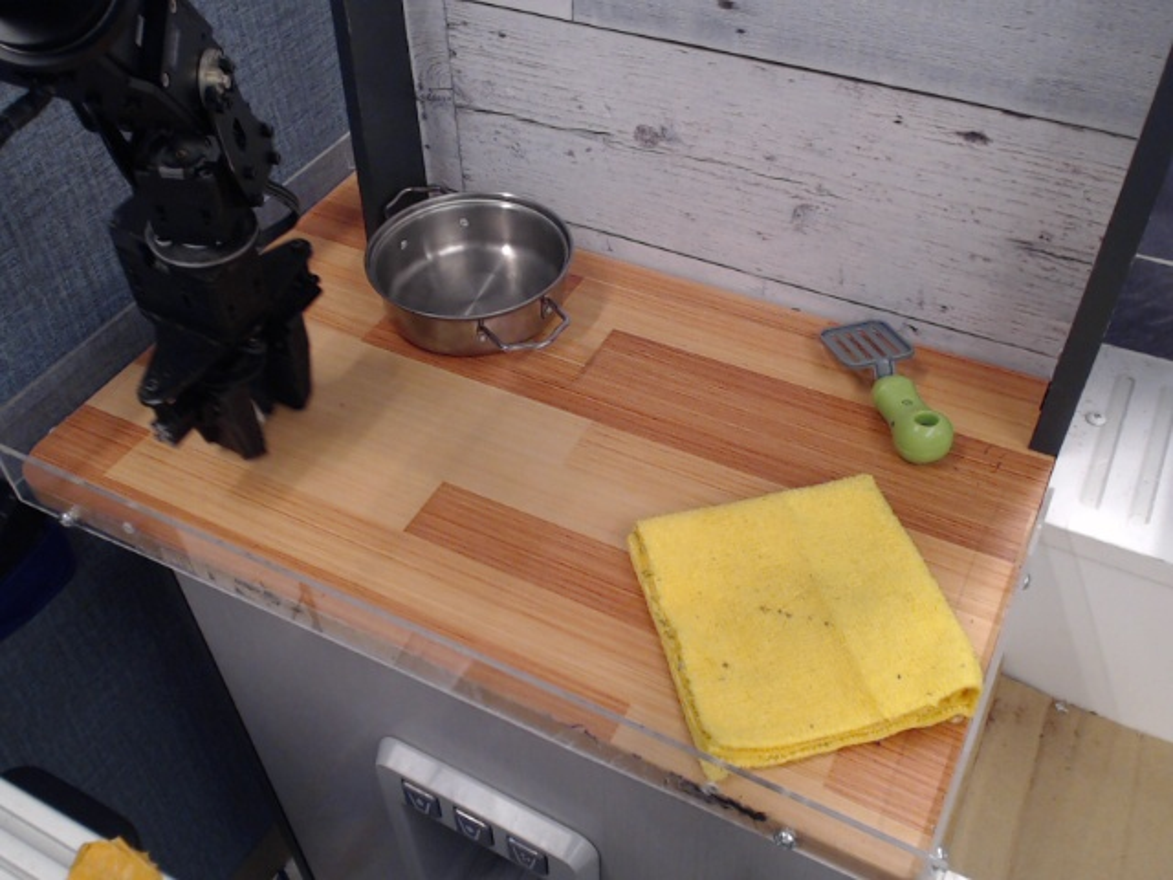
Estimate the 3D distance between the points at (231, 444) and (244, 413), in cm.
3.1
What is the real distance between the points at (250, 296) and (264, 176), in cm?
5.0
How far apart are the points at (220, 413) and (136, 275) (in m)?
0.06
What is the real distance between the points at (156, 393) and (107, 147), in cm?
9.2
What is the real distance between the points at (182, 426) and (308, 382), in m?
0.07
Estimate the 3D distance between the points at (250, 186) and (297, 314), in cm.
8.2
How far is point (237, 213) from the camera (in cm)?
40.7
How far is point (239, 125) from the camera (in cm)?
38.3
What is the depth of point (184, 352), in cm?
43.2
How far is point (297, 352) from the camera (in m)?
0.48
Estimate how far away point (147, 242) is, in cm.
40.9
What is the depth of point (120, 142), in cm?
38.2
